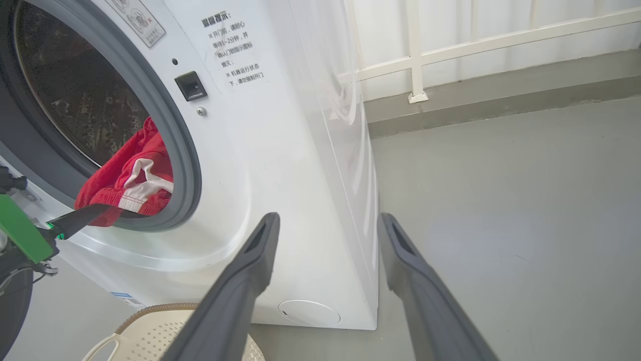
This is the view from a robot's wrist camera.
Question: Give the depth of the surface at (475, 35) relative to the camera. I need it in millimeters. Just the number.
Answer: 734

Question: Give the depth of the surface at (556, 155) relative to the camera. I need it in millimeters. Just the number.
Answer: 582

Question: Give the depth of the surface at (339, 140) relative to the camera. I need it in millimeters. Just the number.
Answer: 271

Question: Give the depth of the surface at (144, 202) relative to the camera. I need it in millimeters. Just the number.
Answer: 307

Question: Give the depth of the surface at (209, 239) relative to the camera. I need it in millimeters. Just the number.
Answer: 329

